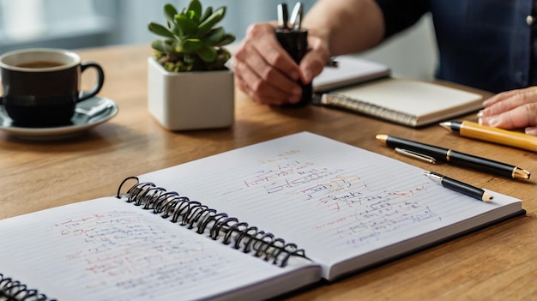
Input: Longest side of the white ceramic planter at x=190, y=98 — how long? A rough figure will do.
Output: 8 cm
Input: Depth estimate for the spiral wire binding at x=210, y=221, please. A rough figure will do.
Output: 82 cm
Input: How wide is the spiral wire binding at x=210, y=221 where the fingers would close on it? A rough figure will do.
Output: 2 cm
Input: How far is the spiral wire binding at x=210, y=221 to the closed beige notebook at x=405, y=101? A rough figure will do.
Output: 33 cm
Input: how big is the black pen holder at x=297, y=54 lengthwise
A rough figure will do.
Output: 7 cm
